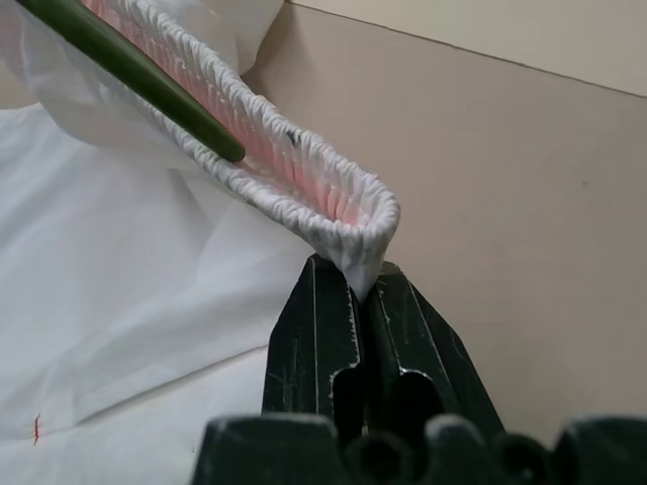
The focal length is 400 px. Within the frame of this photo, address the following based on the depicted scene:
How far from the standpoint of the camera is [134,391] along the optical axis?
0.167m

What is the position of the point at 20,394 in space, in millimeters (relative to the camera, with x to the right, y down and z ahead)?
(-136, 71, 180)

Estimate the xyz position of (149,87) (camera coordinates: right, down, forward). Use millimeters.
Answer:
(-29, -26, 68)

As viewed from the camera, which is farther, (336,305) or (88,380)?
(88,380)

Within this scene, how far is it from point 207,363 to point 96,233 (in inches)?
4.94

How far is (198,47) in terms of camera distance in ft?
0.284

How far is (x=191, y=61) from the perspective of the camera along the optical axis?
3.52 inches

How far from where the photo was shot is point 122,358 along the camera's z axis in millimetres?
174

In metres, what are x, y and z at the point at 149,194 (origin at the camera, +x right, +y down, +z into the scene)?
(-0.094, -0.025, 0.223)

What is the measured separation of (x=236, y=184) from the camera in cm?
7.9

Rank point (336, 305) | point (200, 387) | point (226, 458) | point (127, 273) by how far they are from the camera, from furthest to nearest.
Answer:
point (127, 273) > point (200, 387) > point (336, 305) > point (226, 458)

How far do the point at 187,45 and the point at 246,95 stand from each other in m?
0.020

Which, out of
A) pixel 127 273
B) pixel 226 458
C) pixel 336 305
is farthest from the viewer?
pixel 127 273

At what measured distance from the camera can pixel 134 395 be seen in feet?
0.550

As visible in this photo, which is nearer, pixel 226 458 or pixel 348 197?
pixel 226 458

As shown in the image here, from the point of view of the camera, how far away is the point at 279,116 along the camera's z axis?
0.264ft

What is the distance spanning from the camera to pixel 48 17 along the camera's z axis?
0.200 feet

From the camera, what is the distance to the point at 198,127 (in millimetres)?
75

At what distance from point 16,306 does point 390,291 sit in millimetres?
223

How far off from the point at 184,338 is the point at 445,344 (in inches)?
4.68

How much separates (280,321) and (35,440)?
6.82 inches

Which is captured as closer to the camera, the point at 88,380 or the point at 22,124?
the point at 88,380

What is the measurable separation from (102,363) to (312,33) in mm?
245
